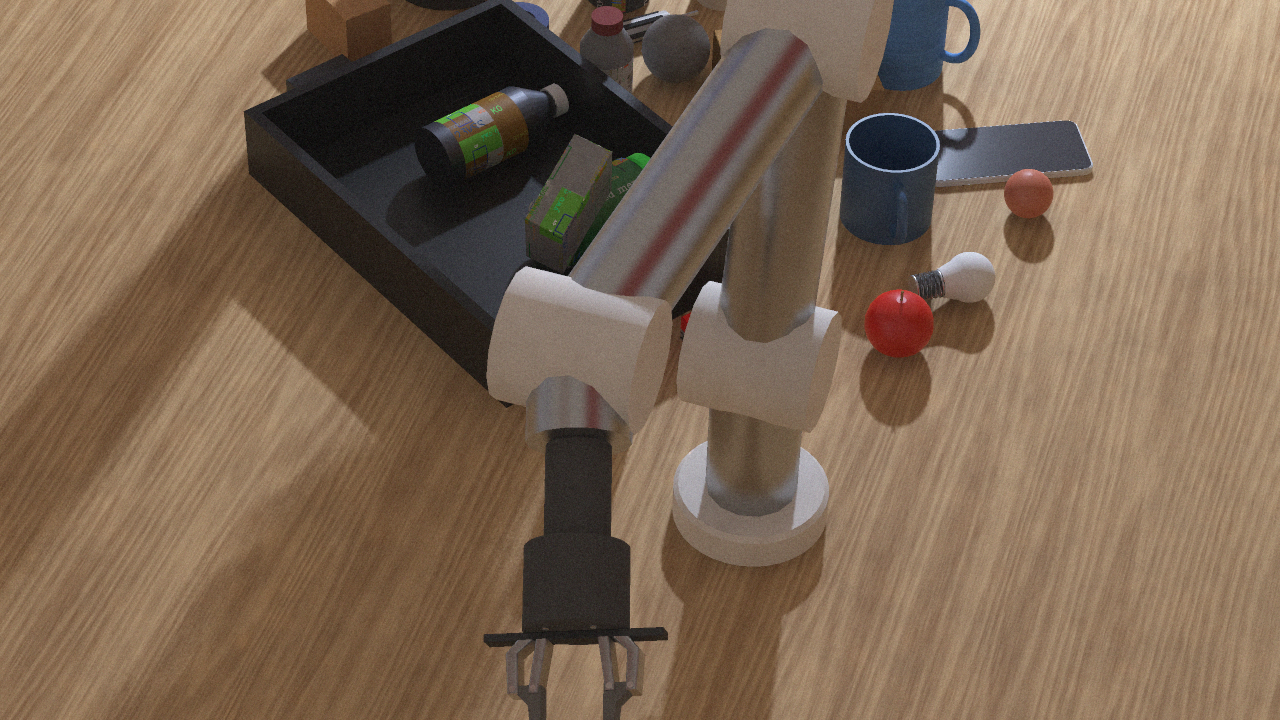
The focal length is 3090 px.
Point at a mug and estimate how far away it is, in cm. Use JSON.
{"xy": [889, 178], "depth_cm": 279.3}
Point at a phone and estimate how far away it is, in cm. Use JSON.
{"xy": [1010, 152], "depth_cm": 293.7}
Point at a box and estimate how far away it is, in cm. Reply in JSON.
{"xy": [568, 203], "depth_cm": 267.6}
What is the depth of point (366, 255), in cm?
277.4
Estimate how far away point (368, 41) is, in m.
3.014
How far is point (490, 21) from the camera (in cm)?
298.5
